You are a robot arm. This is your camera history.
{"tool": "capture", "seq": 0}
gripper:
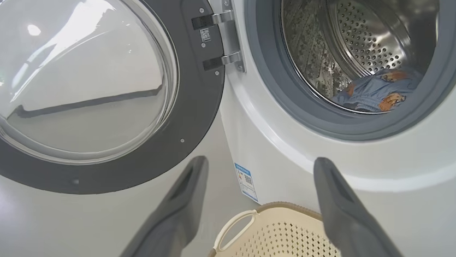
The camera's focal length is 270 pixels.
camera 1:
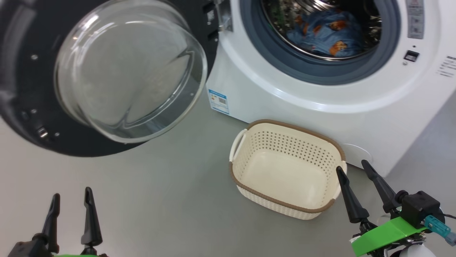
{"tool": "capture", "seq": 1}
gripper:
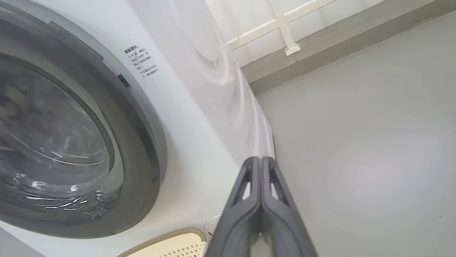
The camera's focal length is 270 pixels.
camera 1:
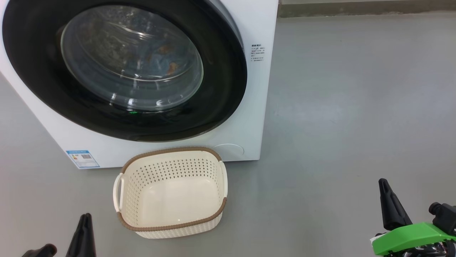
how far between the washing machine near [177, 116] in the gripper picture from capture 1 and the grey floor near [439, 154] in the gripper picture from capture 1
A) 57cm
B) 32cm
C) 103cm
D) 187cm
A)
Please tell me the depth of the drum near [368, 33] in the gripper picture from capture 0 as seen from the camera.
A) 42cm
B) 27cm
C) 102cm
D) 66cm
D)
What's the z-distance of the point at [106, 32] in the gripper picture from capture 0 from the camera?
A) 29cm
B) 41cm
B)
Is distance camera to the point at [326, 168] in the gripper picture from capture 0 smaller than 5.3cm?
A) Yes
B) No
B)
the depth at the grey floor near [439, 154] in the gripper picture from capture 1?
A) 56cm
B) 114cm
A)
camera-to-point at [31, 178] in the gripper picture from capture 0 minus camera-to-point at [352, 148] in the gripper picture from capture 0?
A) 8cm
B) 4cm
A)
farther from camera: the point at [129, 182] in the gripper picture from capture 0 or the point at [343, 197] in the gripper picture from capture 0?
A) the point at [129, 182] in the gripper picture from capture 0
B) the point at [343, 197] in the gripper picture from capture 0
A)
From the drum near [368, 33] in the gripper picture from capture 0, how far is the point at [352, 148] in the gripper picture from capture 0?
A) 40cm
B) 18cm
A)
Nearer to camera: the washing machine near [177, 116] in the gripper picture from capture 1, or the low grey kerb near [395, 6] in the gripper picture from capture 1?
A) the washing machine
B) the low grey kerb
A)
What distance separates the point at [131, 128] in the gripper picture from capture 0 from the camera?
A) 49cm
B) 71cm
A)
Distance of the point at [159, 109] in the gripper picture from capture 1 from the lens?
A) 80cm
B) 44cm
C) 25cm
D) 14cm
B)
